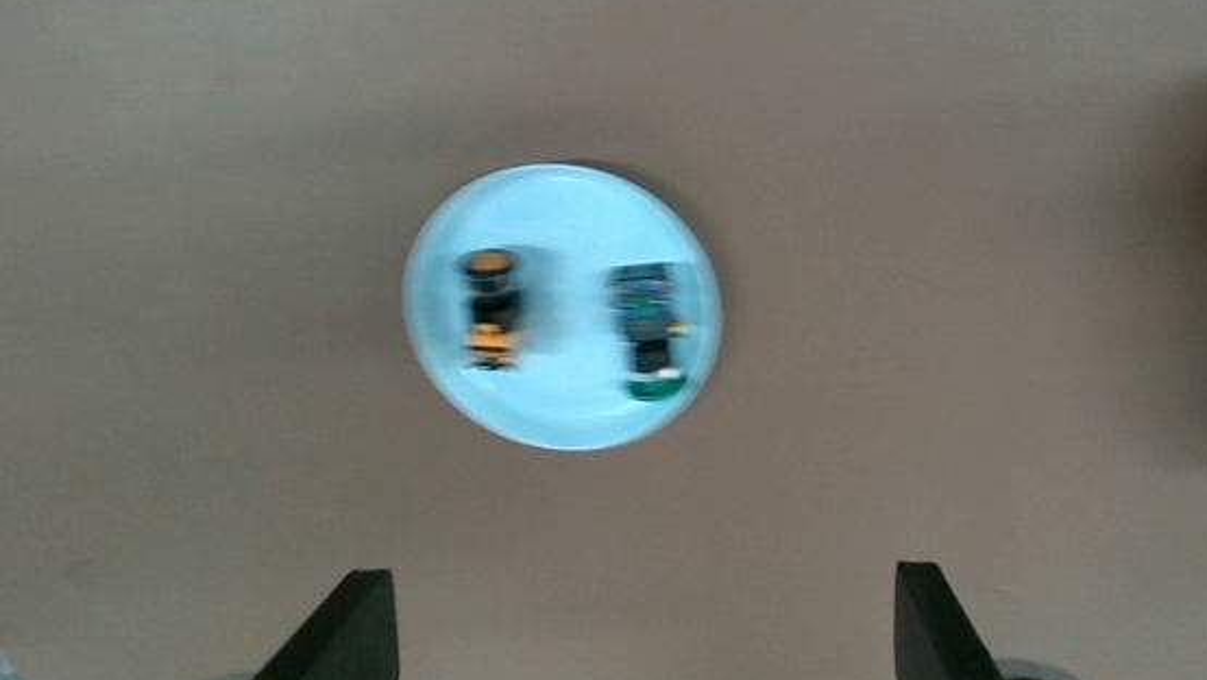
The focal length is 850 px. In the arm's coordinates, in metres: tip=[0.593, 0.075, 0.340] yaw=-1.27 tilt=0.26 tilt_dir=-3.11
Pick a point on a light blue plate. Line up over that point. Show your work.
Light blue plate: at (574, 221)
Spot straight below the gripper: (726, 172)
Offset right in the image ≈ -0.091 m
Offset up in the image ≈ -0.029 m
Image right, in the arm's axes = (cos(yaw), sin(yaw)) = (cos(-1.27), sin(-1.27)) = (0.296, -0.955)
Image up, in the arm's axes = (-sin(yaw), cos(yaw)) = (0.955, 0.296)
Move = offset right × image right + offset up × image up = -0.091 × (0.296, -0.955) + (-0.029) × (0.955, 0.296) = (-0.055, 0.078) m
Target = tip + move = (0.593, 0.075) + (-0.055, 0.078) = (0.538, 0.153) m
Distance to move = √((-0.055)² + 0.078²) = 0.095 m
Already lined up (within 0.02 m)? 0.095 ≥ 0.02, so no
